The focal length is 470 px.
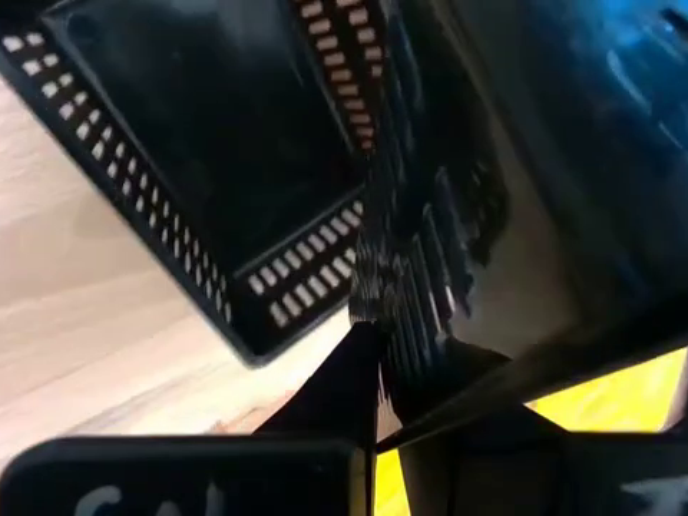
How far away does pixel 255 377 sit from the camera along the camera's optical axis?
308mm

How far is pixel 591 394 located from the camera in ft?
1.398

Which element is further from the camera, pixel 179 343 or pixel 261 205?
pixel 179 343

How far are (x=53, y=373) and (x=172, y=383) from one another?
82 millimetres

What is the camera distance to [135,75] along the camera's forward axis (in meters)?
0.179

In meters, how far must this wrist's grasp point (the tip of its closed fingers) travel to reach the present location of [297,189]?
0.131

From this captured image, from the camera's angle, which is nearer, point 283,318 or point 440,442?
point 440,442

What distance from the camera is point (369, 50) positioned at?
20.2cm

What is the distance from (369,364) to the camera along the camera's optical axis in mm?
81

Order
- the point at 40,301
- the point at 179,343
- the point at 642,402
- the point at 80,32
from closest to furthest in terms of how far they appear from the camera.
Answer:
the point at 80,32, the point at 40,301, the point at 179,343, the point at 642,402

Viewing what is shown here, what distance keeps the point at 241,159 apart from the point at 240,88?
3.0cm

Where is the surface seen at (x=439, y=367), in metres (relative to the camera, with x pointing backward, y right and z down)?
(-0.079, 0.016, 0.019)

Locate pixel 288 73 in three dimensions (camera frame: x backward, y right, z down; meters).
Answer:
(-0.205, -0.025, -0.082)

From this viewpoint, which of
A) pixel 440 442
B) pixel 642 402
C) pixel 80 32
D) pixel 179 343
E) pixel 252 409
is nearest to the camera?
pixel 440 442

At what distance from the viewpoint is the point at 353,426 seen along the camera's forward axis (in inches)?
2.39

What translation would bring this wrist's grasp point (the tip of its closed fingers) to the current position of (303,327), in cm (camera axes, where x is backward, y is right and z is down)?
(-8.1, -2.5, 0.9)

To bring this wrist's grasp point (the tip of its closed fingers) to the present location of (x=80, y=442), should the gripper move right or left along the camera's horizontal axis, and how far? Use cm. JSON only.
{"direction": "left", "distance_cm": 2.8}

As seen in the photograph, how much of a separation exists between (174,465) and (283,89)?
19.5cm

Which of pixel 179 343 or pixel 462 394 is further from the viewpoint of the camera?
pixel 179 343

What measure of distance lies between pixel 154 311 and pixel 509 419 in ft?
0.635

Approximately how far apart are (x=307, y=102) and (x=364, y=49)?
0.034 metres

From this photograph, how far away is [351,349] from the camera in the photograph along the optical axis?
0.293ft

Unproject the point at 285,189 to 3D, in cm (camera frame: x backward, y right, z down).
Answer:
(-22.3, -2.8, -3.3)

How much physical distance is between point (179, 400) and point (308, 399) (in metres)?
0.251

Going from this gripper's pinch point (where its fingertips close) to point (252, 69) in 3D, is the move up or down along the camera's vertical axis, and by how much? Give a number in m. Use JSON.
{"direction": "up", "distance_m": 0.101}

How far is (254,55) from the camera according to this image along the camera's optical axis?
0.645 feet

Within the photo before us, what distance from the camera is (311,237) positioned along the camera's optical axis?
0.748 feet
